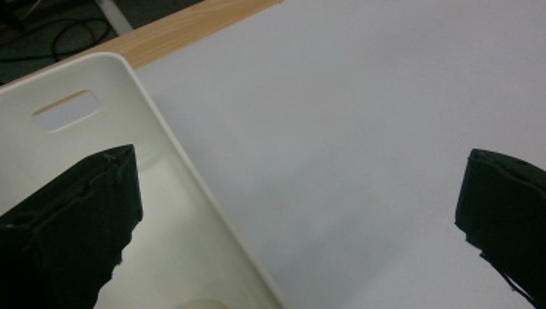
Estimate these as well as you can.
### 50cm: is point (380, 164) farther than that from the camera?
No

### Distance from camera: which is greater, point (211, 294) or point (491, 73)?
Point (491, 73) sits farther back.

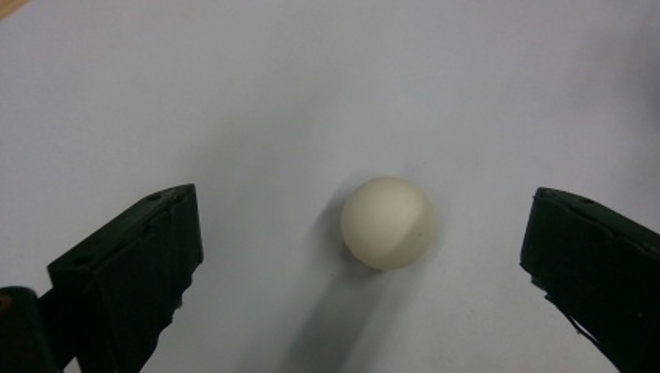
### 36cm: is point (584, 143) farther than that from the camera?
No

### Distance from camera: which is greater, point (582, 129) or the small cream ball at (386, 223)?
Point (582, 129) sits farther back.

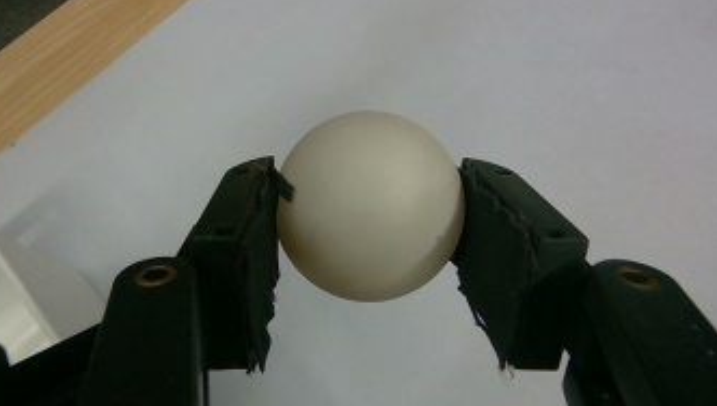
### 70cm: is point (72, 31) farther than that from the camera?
No

